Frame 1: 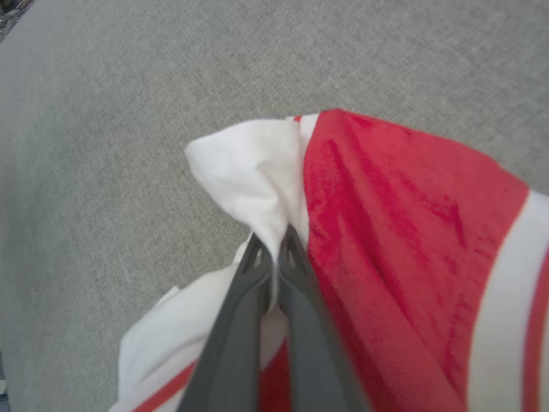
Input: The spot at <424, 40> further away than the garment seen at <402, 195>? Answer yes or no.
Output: Yes.
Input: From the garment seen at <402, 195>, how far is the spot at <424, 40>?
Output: About 69mm.
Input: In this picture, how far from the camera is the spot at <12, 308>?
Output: Looks like 168mm.
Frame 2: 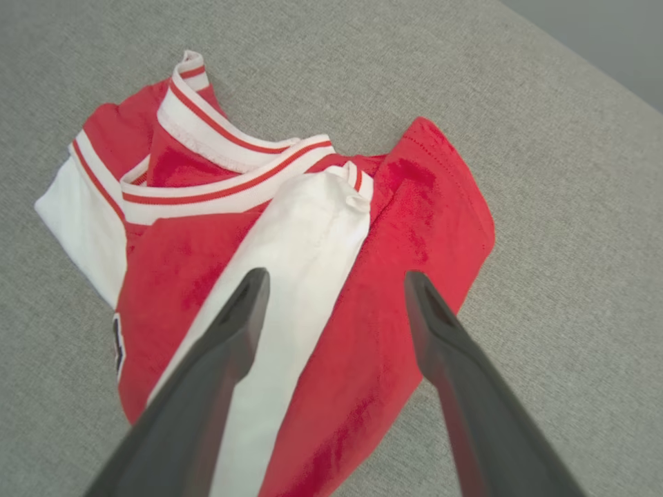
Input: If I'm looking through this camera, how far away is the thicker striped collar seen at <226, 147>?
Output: 177mm.
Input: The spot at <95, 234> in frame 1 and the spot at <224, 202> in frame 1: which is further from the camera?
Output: The spot at <95, 234> in frame 1, I'd say.
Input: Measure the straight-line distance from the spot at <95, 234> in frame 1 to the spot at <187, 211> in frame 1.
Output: 61mm
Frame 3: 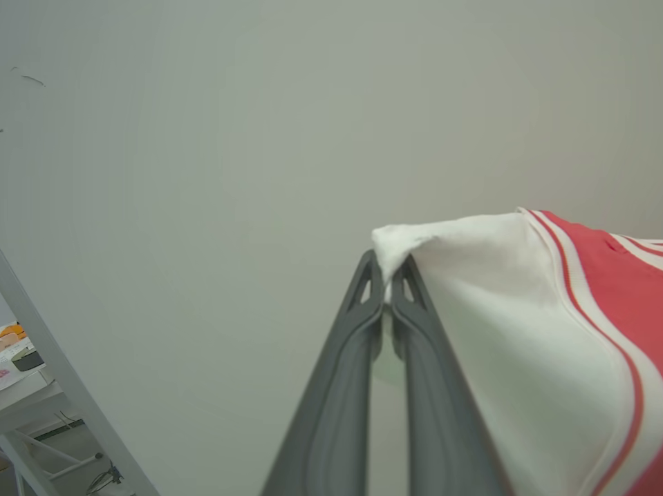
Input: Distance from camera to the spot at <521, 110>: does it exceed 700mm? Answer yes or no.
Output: No.
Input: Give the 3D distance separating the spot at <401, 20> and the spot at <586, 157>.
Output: 255mm or so.
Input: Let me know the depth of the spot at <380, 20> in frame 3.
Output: That's 316mm.
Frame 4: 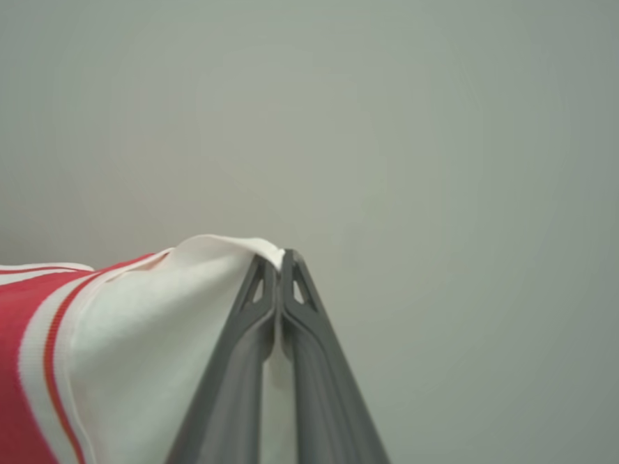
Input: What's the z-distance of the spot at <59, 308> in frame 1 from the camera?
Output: 146mm.
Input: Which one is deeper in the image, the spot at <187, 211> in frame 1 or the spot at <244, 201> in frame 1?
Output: The spot at <187, 211> in frame 1 is further.
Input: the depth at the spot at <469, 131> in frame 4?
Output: That's 316mm.
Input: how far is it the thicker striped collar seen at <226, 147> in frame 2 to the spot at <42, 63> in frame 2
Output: Close to 141mm.
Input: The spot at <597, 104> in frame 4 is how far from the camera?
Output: 313mm from the camera.
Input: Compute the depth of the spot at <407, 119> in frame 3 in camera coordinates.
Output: Looks like 340mm.
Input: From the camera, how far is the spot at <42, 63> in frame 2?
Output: About 198mm.
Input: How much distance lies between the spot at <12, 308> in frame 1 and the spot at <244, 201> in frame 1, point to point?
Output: Best guess: 189mm.
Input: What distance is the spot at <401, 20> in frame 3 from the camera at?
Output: I'd say 316mm.
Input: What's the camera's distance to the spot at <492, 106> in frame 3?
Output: That's 335mm.
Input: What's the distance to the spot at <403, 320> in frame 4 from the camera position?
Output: It's roughly 356mm from the lens.
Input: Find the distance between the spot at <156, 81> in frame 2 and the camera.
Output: 202mm from the camera.
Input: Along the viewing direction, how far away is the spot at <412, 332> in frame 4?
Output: Somewhere near 358mm.
